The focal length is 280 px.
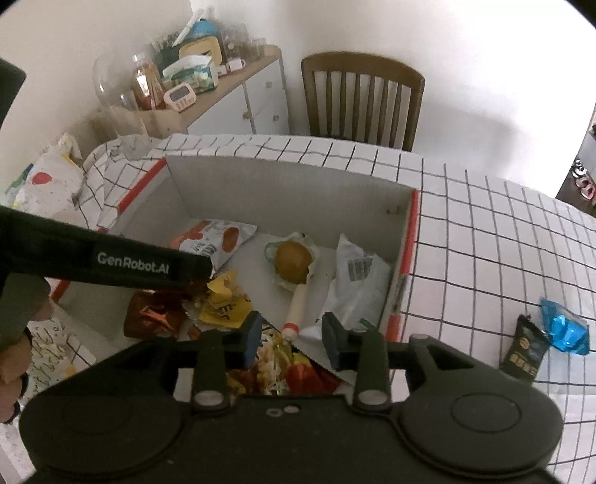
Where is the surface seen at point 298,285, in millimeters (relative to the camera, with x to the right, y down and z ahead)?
(5, 30, 267)

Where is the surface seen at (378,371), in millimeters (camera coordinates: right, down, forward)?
(23, 32, 67)

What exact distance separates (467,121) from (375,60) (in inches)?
16.05

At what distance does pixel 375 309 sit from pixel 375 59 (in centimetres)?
87.1

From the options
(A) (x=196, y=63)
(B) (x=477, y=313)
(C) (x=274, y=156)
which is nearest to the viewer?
(B) (x=477, y=313)

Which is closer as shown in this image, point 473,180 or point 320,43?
point 473,180

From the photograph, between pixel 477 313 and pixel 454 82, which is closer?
pixel 477 313

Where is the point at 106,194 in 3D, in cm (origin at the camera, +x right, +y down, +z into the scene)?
(-35.4, -11.3, 43.4)

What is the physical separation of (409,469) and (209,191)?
31.3cm

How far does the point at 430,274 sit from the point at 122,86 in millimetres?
749

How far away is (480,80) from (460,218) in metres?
0.77

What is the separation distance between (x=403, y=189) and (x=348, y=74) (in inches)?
33.56

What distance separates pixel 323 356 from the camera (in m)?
0.21

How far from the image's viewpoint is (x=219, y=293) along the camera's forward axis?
0.774 feet

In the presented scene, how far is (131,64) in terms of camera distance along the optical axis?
45.5 centimetres

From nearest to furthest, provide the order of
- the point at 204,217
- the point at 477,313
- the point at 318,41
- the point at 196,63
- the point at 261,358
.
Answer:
the point at 261,358, the point at 477,313, the point at 204,217, the point at 196,63, the point at 318,41

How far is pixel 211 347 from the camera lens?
0.08 m

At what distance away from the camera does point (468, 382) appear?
0.180 ft

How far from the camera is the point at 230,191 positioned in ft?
0.96

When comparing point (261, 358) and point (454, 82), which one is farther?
point (454, 82)

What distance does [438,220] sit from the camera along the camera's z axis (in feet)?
1.03

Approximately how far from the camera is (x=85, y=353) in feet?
0.83

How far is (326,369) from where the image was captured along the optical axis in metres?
0.21
